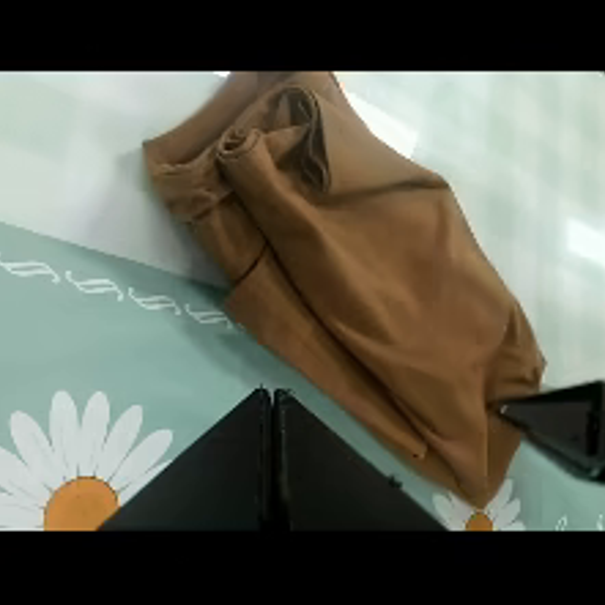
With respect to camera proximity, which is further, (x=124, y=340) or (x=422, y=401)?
(x=422, y=401)

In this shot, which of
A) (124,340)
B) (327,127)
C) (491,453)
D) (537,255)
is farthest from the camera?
(537,255)

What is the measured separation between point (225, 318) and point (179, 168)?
89 mm

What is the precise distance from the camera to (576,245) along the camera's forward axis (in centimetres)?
65.4

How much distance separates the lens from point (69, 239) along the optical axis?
1.073 ft

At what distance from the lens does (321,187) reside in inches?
15.77

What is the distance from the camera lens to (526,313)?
580mm

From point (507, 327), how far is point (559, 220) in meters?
0.200

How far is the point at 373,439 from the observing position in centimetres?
44.2

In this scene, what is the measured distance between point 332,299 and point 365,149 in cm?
10.2

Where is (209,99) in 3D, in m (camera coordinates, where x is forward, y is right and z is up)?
(0.395, -0.056, 0.122)

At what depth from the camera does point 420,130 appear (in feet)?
1.714

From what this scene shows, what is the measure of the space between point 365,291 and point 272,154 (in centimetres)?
10.0

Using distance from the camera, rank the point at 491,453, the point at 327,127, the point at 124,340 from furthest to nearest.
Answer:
the point at 491,453
the point at 327,127
the point at 124,340

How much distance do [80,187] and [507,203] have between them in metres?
0.388

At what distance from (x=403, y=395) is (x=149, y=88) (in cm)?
24.3

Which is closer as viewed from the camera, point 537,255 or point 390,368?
point 390,368

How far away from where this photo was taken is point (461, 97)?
565 millimetres

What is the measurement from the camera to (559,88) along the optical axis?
678 millimetres

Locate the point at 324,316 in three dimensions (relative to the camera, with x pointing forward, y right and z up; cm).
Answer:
(40.8, 1.3, -0.8)

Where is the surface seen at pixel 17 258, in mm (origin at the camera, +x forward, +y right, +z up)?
(309, -136, 21)

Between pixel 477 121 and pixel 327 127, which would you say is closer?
pixel 327 127

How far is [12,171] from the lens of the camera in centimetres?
31.3
